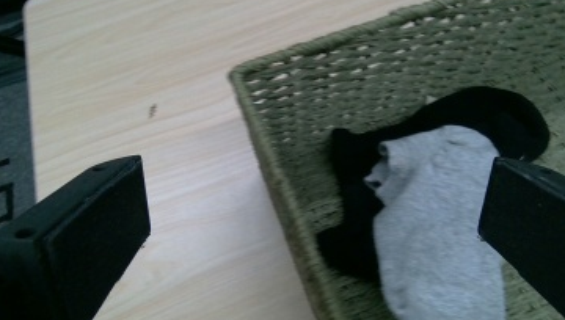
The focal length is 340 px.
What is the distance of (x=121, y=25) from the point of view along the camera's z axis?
372 millimetres

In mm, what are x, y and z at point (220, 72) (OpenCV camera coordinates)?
(-60, -84, 334)

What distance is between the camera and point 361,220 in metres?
0.229

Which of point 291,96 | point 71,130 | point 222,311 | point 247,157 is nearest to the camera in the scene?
point 291,96

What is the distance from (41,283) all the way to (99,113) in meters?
0.302

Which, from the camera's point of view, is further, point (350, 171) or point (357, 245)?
point (350, 171)

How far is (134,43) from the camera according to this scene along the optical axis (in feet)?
1.180

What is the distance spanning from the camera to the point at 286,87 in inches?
8.05

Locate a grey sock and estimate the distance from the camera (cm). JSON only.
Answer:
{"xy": [435, 247], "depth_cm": 19.6}

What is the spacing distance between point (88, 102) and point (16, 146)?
3.348 ft

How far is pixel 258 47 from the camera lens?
34.5 cm

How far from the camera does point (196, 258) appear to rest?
258 mm

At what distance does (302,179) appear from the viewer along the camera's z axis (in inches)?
10.66

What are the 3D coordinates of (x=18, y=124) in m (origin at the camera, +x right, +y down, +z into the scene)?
(-0.872, -0.116, 1.139)

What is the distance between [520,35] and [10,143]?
1360mm

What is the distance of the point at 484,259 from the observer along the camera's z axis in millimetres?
195

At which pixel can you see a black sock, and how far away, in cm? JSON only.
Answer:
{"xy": [466, 116], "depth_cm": 26.0}

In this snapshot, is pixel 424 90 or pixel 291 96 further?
pixel 424 90

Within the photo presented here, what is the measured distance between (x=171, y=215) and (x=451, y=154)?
21.2 cm
